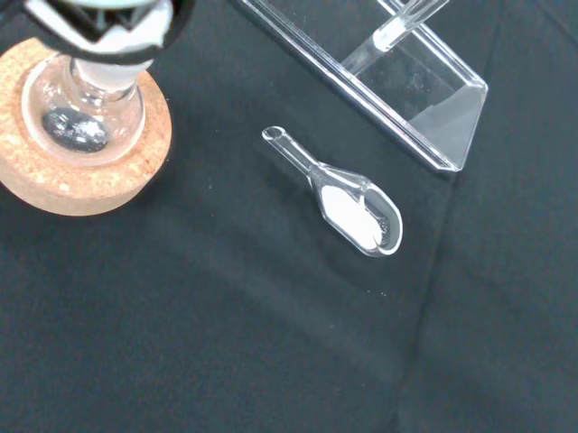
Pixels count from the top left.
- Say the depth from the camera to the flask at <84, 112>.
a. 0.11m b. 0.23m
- b
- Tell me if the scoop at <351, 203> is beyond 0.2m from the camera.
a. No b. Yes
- b
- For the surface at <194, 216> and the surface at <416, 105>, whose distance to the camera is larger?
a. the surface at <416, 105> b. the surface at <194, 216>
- a
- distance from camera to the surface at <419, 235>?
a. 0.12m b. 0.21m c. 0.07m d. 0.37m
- d
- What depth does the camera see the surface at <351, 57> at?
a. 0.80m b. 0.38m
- b
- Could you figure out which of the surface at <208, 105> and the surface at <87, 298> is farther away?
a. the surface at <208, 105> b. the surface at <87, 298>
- a
